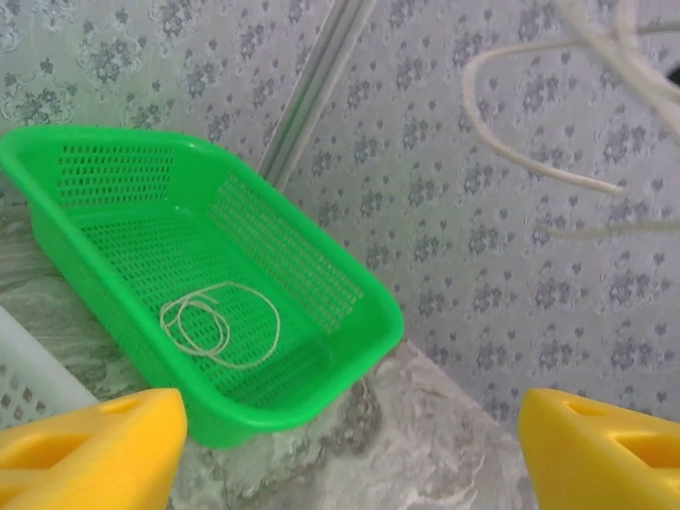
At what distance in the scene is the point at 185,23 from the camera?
0.47 m

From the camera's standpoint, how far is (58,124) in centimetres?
43.6

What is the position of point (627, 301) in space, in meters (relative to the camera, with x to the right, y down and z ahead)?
(0.350, 0.056, 0.511)

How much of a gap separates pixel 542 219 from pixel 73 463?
1.891ft

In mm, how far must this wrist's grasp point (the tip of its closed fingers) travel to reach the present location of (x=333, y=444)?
337

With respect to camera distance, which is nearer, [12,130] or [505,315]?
[12,130]

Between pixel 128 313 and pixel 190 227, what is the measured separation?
277 mm

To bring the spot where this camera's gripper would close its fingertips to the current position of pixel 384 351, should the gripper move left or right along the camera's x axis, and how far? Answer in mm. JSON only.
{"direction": "right", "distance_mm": 35}

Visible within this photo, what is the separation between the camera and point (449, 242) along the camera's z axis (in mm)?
618

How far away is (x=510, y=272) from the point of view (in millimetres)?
580

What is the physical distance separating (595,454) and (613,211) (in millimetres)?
531

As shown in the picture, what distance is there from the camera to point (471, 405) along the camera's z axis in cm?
55.1

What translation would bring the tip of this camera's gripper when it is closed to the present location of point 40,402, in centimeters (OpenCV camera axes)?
(-15.9, 4.1, 12.1)

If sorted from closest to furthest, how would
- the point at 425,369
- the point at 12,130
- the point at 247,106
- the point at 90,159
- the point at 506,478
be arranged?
the point at 12,130, the point at 90,159, the point at 506,478, the point at 425,369, the point at 247,106

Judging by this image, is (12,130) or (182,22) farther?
(182,22)

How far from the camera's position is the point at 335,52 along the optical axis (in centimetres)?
64.5

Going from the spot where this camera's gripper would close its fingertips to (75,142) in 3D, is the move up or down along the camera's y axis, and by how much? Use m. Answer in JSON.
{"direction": "up", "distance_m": 0.149}

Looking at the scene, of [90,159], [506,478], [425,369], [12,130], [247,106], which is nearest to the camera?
[12,130]

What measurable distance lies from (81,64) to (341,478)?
18.68 inches

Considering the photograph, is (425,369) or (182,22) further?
(425,369)

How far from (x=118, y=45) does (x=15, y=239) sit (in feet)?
0.73

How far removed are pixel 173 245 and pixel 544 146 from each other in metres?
0.48

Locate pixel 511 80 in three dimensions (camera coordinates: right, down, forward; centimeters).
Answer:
(21.6, -22.8, 53.8)

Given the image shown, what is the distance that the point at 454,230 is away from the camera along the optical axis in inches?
24.11

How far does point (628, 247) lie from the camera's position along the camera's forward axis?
1.645ft

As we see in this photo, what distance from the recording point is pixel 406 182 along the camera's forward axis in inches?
25.14

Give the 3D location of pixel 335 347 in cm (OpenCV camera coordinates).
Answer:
(-1.2, 10.7, 48.3)
